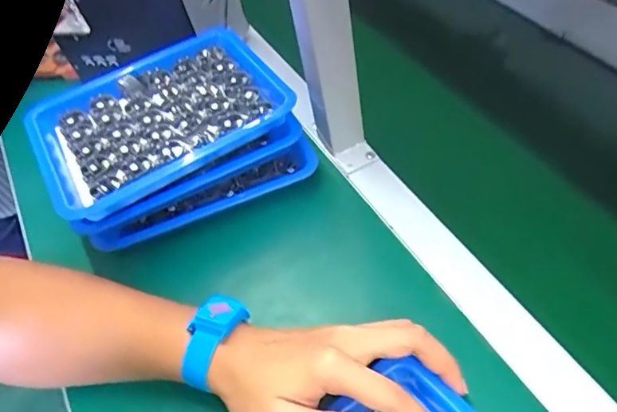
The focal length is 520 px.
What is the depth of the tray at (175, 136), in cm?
48.8
